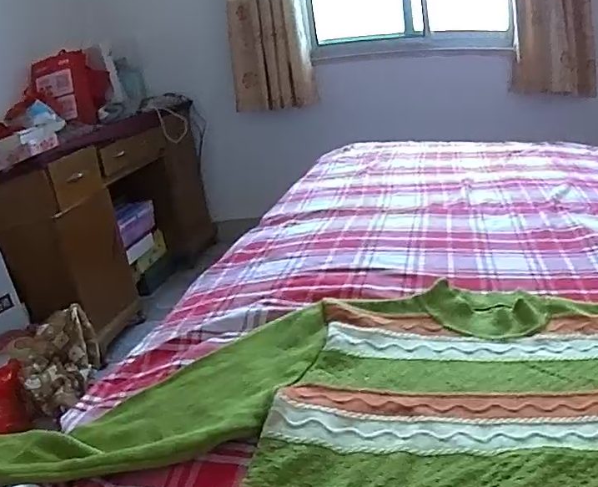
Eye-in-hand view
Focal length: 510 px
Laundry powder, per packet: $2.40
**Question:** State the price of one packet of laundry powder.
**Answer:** One packet of laundry powder costs $2.40.

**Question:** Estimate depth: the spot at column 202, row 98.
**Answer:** 2.56 m.

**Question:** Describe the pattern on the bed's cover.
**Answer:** The bed's cover has a plaid pattern of crossing bands and lines in pinkish red, white and pale purple.

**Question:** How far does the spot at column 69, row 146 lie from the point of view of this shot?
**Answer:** 1.68 m.

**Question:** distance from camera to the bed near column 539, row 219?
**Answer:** 0.81 m.

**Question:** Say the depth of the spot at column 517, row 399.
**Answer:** 0.40 m.

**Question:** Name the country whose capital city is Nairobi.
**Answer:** Nairobi is the capital city of Kenya.

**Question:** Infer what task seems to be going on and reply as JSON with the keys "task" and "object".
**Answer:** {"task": "laying out or folding clothing", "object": "green striped sweater"}

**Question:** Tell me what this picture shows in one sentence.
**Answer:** A bedroom with a green striped sweater spread out on a plaid-covered bed, a cluttered wooden desk to the left and a curtained window at the back.

